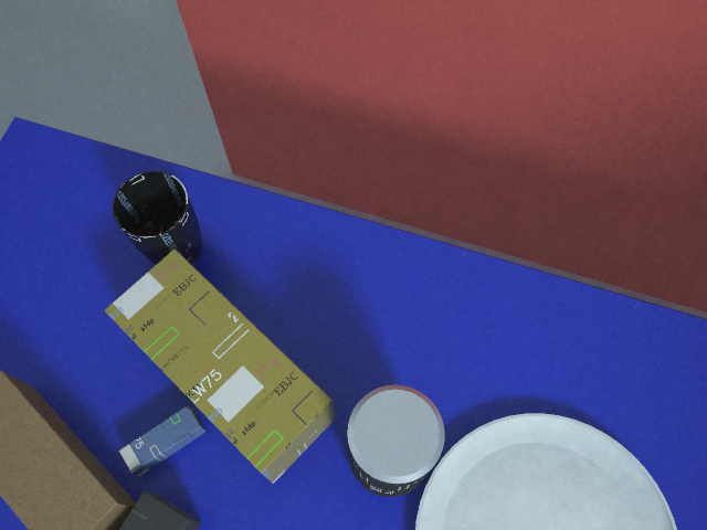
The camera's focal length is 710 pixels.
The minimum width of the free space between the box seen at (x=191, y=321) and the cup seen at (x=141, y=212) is 0.009 metres.
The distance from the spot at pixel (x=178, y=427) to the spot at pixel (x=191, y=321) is 0.093 metres.
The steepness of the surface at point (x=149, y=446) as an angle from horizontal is 0°.
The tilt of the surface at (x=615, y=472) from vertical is 70°.
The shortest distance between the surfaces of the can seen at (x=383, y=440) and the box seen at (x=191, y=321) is 0.021 metres.
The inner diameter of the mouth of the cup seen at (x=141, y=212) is 0.059 metres.
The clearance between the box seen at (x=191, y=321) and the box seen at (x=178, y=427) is 0.005 metres.
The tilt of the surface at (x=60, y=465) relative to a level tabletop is 0°.
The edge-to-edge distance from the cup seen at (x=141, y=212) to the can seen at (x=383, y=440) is 0.208 metres.
